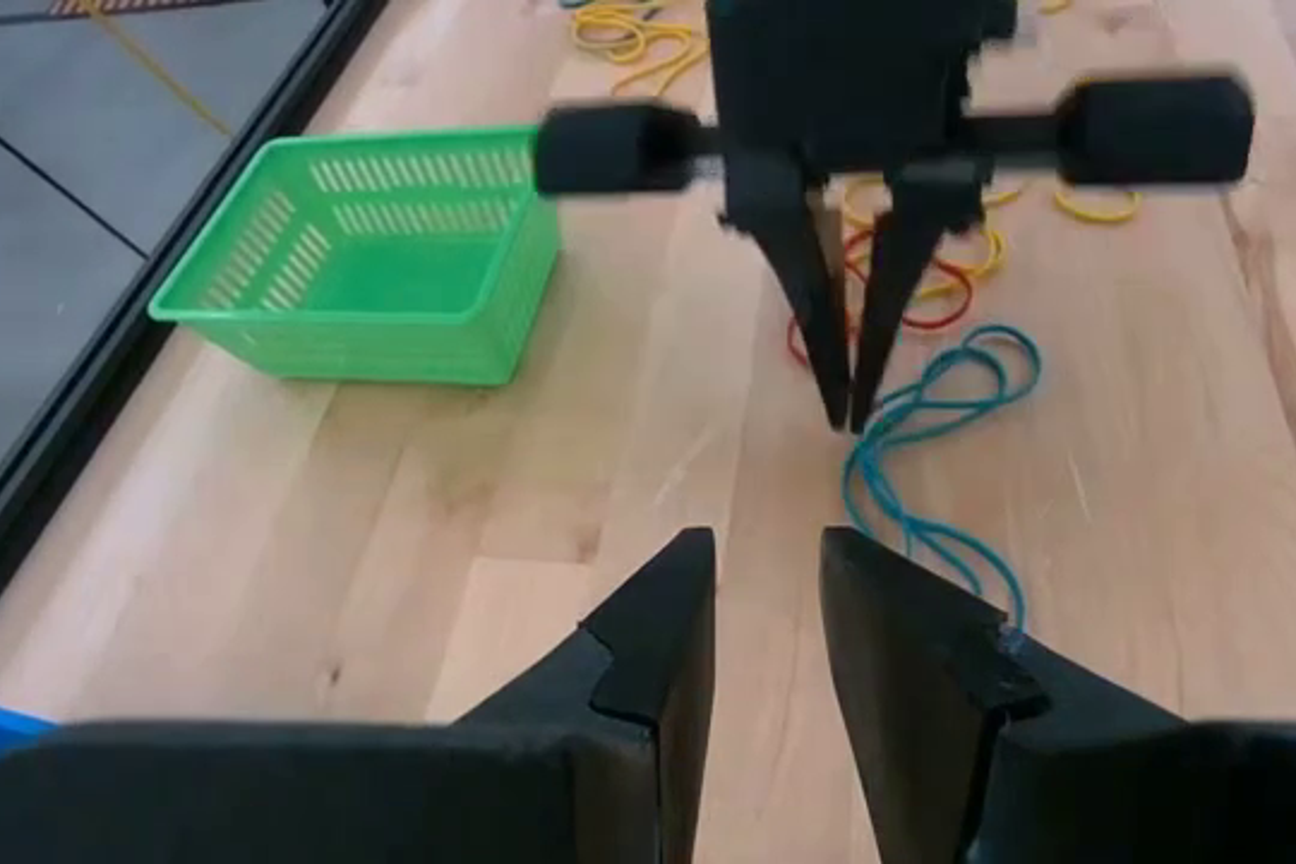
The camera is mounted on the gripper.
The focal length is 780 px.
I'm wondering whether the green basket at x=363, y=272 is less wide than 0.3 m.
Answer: Yes
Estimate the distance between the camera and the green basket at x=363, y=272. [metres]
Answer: 0.387 m
